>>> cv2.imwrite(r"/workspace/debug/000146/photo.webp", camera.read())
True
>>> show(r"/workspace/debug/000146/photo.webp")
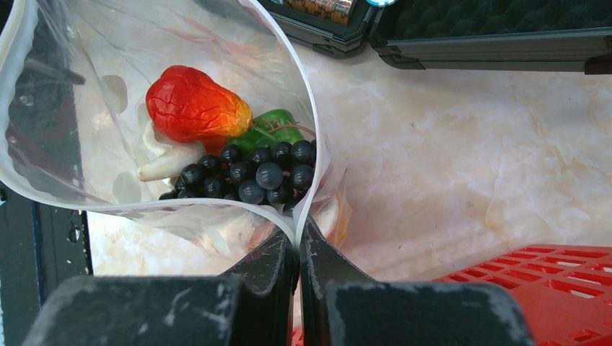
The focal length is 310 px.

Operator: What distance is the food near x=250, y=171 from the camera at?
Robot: 0.213 m
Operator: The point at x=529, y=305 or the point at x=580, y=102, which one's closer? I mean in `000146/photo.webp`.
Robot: the point at x=529, y=305
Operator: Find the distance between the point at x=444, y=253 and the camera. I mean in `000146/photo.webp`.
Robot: 0.322 m
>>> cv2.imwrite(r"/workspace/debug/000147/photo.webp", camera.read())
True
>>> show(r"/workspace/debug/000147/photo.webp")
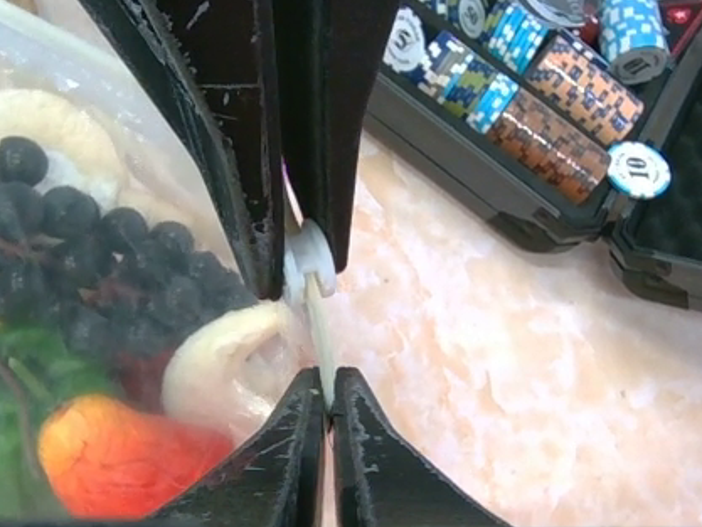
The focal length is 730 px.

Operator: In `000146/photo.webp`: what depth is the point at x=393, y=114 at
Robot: 0.338 m
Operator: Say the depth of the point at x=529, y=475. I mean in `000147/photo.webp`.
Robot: 0.407 m
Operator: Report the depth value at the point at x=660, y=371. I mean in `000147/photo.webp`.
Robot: 0.461 m
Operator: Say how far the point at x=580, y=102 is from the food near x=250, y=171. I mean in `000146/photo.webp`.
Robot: 0.342 m
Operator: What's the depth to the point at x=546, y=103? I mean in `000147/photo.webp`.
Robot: 0.433 m
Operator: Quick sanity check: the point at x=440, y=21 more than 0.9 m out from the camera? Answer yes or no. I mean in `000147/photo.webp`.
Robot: no
